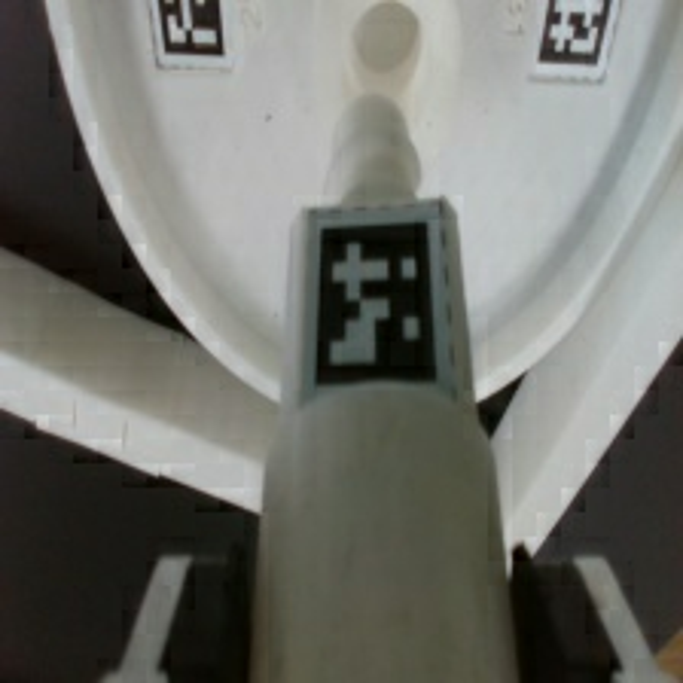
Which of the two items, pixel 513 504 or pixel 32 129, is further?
pixel 513 504

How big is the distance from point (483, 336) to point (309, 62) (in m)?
0.101

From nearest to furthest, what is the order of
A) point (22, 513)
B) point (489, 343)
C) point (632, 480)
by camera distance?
point (489, 343), point (632, 480), point (22, 513)

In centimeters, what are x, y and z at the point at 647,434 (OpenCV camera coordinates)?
(14.9, 2.7, 23.9)

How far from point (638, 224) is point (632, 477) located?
0.111 metres

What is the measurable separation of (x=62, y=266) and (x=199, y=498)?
99 mm

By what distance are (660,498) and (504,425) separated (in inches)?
3.91

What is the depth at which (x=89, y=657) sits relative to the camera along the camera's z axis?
34.0 cm

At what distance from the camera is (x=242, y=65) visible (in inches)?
6.52

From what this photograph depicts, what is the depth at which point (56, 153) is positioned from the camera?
18.3 cm

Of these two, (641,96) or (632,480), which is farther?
(632,480)

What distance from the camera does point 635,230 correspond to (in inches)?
6.86

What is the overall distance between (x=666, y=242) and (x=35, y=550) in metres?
0.332

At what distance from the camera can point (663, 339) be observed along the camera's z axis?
17.4 centimetres

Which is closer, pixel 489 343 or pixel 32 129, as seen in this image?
pixel 32 129

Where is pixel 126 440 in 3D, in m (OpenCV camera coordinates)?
(-0.091, 0.024, 0.200)

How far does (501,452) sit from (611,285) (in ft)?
0.231

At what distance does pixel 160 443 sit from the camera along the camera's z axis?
201mm

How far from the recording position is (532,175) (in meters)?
0.180

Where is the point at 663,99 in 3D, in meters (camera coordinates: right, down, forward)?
(0.105, -0.044, 0.160)

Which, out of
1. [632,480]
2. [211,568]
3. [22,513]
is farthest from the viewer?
[22,513]

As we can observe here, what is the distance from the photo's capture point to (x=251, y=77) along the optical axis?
168 mm

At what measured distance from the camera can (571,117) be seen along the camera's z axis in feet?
0.560
